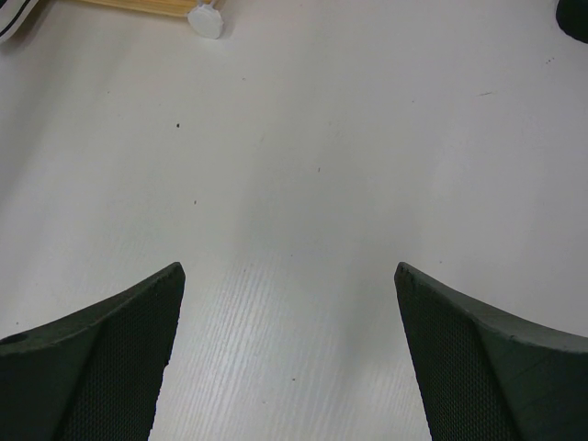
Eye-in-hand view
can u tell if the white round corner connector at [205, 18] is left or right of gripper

left

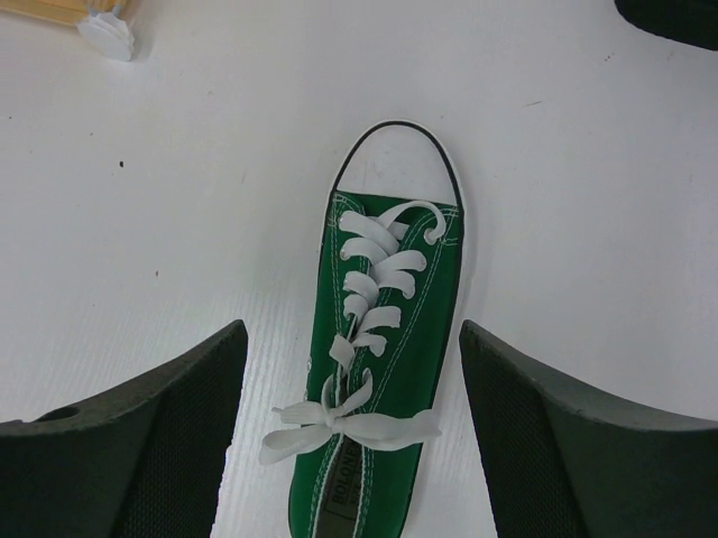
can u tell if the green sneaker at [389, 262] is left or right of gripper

right

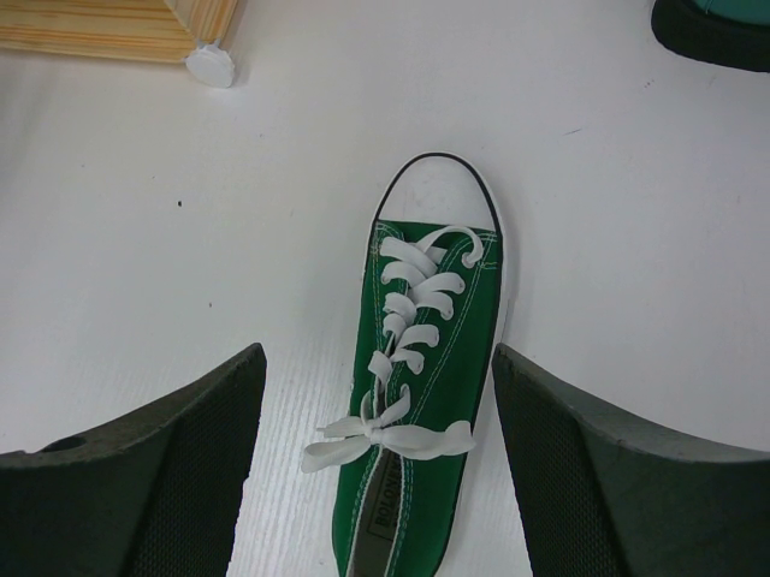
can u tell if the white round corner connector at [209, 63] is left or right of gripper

left

